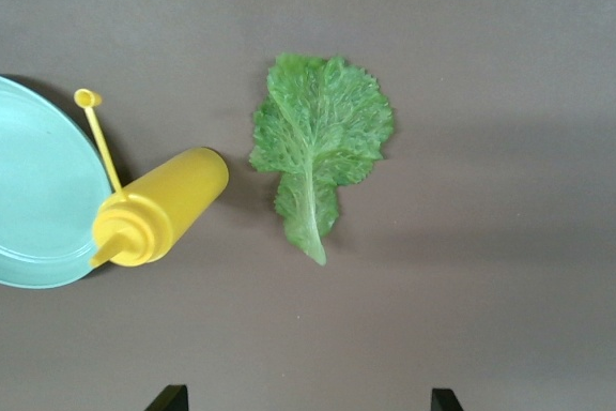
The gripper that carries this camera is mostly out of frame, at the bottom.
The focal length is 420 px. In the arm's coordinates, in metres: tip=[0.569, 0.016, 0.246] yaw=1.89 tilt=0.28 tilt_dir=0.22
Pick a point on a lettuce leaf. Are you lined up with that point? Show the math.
Lettuce leaf: pixel (324, 117)
Where the gripper would land: (332, 213)
Offset right in the image: about -0.005 m
Offset up in the image: about 0.085 m
Image right, in the arm's axes = (cos(yaw), sin(yaw)) = (cos(1.89), sin(1.89)) = (-0.314, 0.949)
Image up, in the arm's axes = (-sin(yaw), cos(yaw)) = (-0.949, -0.314)
Move = offset right * image right + offset up * image up = -0.005 * (-0.314, 0.949) + 0.085 * (-0.949, -0.314) = (-0.079, -0.031) m
Target = tip + move = (0.569, 0.016) + (-0.079, -0.031) = (0.490, -0.015) m
Length of the move = sqrt((-0.079)^2 + (-0.031)^2) = 0.085 m
Lined up (within 0.02 m)? 0.085 >= 0.02, so no
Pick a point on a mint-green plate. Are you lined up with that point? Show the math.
Mint-green plate: pixel (51, 180)
Where the gripper would land: (332, 213)
Offset right in the image: about -0.259 m
Offset up in the image: about 0.032 m
Image right, in the arm's axes = (cos(yaw), sin(yaw)) = (cos(1.89), sin(1.89)) = (-0.314, 0.949)
Image up, in the arm's axes = (-sin(yaw), cos(yaw)) = (-0.949, -0.314)
Move = offset right * image right + offset up * image up = -0.259 * (-0.314, 0.949) + 0.032 * (-0.949, -0.314) = (0.051, -0.256) m
Target = tip + move = (0.569, 0.016) + (0.051, -0.256) = (0.620, -0.240) m
Length of the move = sqrt(0.051^2 + (-0.256)^2) = 0.261 m
Lined up (within 0.02 m)? 0.261 >= 0.02, so no
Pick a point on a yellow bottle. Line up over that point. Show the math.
Yellow bottle: pixel (149, 213)
Where the gripper would land: (332, 213)
Offset right in the image: about -0.105 m
Offset up in the image: about 0.042 m
Image right, in the arm's axes = (cos(yaw), sin(yaw)) = (cos(1.89), sin(1.89)) = (-0.314, 0.949)
Image up, in the arm's axes = (-sin(yaw), cos(yaw)) = (-0.949, -0.314)
Move = offset right * image right + offset up * image up = -0.105 * (-0.314, 0.949) + 0.042 * (-0.949, -0.314) = (-0.007, -0.113) m
Target = tip + move = (0.569, 0.016) + (-0.007, -0.113) = (0.562, -0.097) m
Length of the move = sqrt((-0.007)^2 + (-0.113)^2) = 0.113 m
Lined up to begin with (within 0.02 m)? 0.113 >= 0.02, so no
